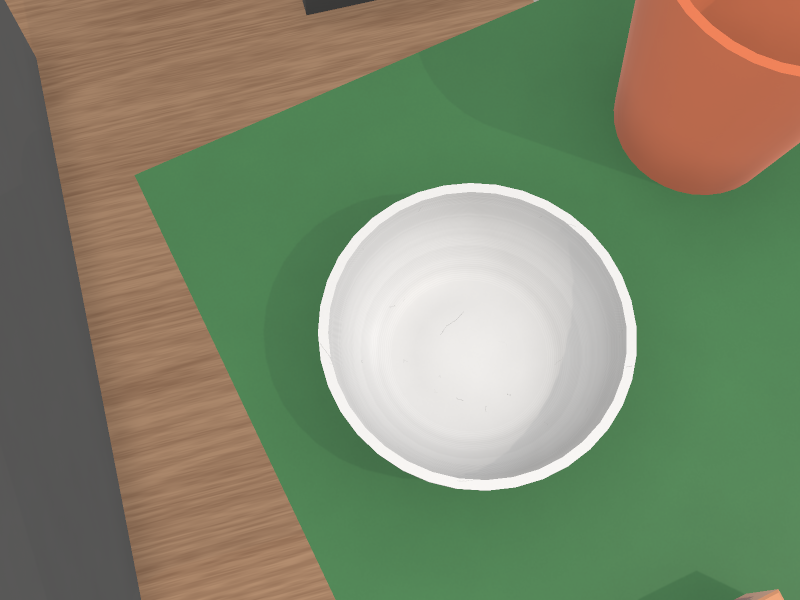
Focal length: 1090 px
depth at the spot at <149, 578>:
1070 millimeters
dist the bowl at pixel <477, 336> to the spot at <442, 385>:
20 millimeters
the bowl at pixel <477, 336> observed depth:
350 millimeters
